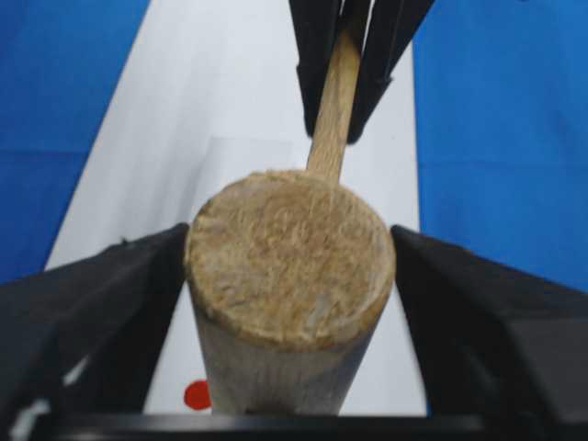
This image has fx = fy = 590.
Query: What depth does the camera see the spot at pixel (x=176, y=311) at?
Result: The camera is 31.4 centimetres from the spot at pixel (x=176, y=311).
Query: Tell me the distance from the viewpoint to the spot at pixel (x=56, y=130).
Result: Around 42.8 centimetres.
Query: Between the spot at pixel (x=243, y=304) and the spot at pixel (x=398, y=217), which is nearer the lens?
Result: The spot at pixel (x=243, y=304) is the nearer one.
